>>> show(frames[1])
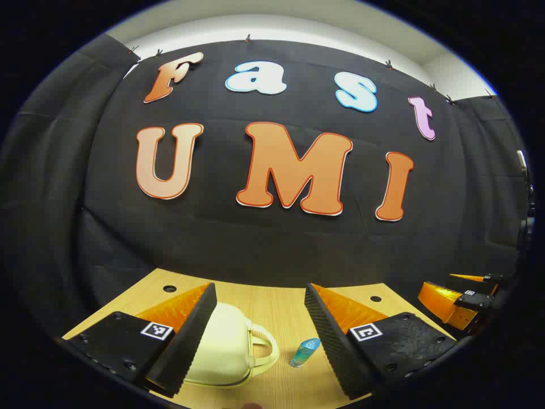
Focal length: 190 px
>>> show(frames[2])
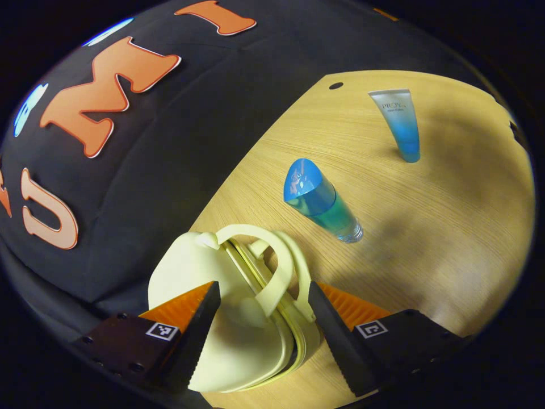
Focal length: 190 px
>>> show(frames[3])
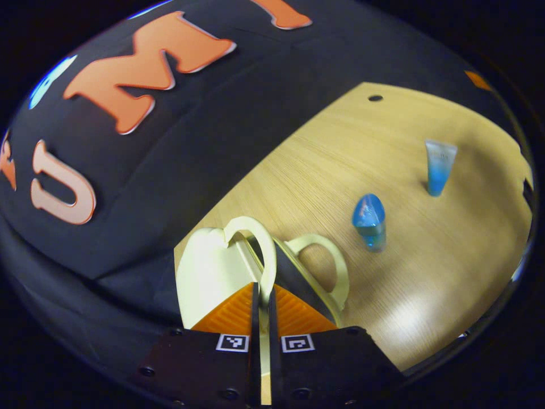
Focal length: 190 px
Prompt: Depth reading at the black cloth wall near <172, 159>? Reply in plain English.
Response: The camera is 44.7 cm from the black cloth wall near <172, 159>.

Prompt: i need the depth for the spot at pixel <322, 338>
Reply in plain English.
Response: The camera is 6.1 cm from the spot at pixel <322, 338>.

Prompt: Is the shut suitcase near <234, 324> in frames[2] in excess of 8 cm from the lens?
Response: Yes

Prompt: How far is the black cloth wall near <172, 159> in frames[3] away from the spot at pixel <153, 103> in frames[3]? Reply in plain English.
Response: 19.6 cm

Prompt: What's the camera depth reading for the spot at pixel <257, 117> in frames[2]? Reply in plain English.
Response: About 53.0 cm.

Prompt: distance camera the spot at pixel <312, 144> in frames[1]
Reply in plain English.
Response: Depth: 63.6 cm.

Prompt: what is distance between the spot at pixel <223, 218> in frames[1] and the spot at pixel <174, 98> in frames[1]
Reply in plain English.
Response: Around 66.5 cm, point to point.

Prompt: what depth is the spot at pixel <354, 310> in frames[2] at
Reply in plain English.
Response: Close to 8.9 cm.

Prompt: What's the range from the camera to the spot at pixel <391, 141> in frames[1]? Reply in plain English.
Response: Estimated at 66.2 cm.

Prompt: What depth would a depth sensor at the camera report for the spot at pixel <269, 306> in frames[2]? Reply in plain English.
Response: About 15.6 cm from the camera.

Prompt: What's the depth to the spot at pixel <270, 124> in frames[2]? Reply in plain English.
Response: Estimated at 56.8 cm.

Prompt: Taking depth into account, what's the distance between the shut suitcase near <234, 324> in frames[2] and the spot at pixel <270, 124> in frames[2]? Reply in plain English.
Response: Just about 61.7 cm.

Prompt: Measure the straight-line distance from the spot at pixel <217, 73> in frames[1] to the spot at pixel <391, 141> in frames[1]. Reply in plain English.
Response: 87.7 cm

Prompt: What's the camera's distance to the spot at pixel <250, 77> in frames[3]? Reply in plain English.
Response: Depth: 37.1 cm.

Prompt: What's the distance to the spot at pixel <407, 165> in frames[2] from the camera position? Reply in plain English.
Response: I'd say 22.7 cm.

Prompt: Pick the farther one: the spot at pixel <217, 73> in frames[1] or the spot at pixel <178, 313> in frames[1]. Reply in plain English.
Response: That would be the spot at pixel <217, 73> in frames[1].

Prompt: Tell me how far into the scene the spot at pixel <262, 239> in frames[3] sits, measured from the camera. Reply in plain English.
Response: Estimated at 14.8 cm.

